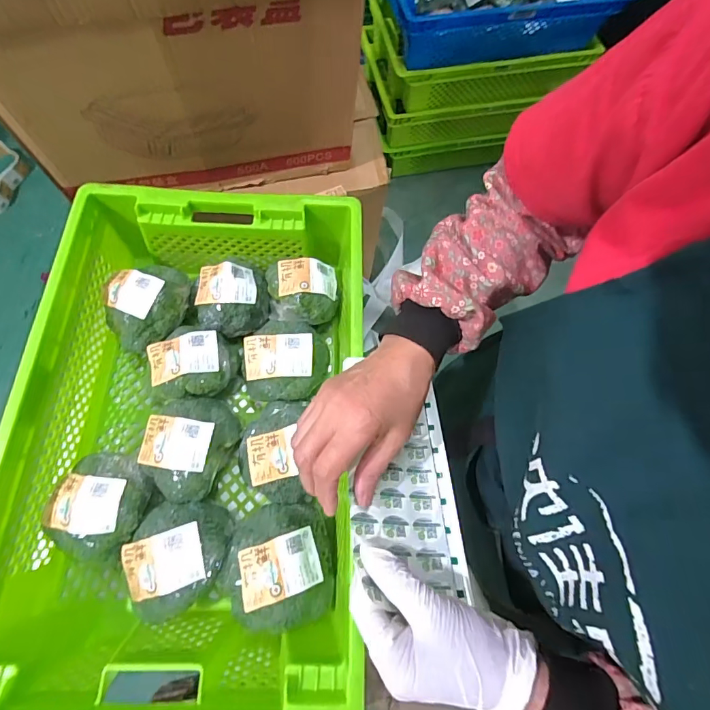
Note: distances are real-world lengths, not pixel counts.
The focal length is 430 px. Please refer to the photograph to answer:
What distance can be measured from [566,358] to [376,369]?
135 millimetres

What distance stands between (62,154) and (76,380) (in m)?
0.378

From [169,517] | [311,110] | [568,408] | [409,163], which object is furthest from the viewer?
[409,163]

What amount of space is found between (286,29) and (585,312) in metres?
0.550

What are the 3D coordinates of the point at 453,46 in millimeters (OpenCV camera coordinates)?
(242, -764, 960)

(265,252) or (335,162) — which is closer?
(265,252)

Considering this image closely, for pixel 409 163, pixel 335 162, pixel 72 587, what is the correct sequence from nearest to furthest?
pixel 72 587 < pixel 335 162 < pixel 409 163

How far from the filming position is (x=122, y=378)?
0.661m

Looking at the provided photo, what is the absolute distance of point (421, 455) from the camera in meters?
0.395

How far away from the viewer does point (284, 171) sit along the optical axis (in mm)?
795

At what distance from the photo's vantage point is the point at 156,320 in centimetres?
59.3

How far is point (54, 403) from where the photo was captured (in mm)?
548

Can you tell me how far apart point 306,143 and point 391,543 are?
67.7cm

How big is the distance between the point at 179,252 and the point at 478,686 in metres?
0.628

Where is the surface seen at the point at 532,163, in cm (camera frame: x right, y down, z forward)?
(13.0, -14.3, 30.2)

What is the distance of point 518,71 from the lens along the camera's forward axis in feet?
3.475

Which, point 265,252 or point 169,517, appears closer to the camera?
point 169,517

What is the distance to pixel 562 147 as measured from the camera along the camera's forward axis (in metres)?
0.281

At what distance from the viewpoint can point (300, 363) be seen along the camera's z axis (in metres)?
0.599

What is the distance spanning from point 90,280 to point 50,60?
29.5 cm

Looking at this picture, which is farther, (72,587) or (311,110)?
(311,110)

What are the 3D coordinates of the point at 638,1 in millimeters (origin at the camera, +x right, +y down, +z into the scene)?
(676, -849, 930)

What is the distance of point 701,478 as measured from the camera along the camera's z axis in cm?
19.7
